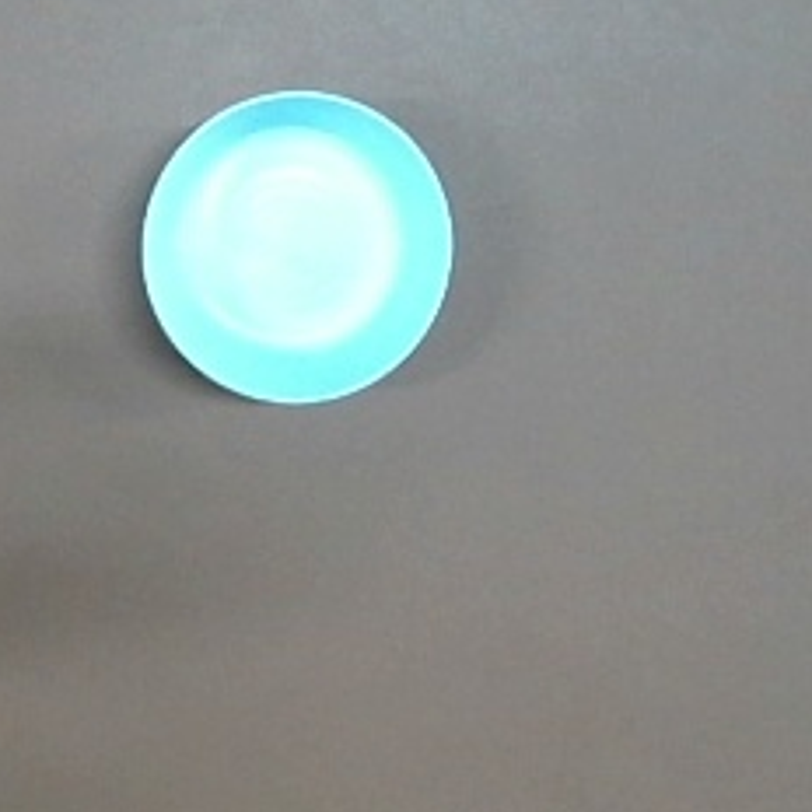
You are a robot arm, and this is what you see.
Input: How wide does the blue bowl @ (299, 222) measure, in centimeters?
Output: About 12.1 cm.
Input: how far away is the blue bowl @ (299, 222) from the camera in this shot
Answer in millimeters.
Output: About 551 mm.
